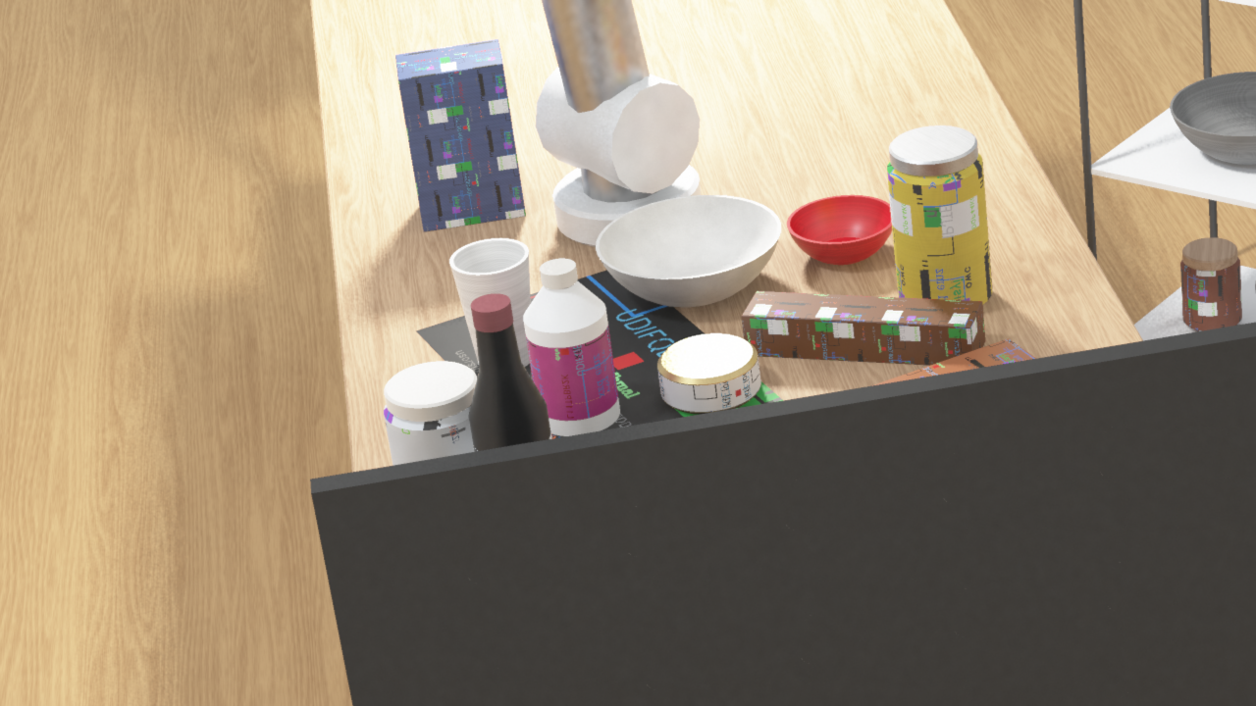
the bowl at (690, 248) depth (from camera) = 9.5 feet
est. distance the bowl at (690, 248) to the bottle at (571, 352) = 1.1 feet
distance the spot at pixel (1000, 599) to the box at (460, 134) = 3.0 feet
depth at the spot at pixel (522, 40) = 11.2 feet
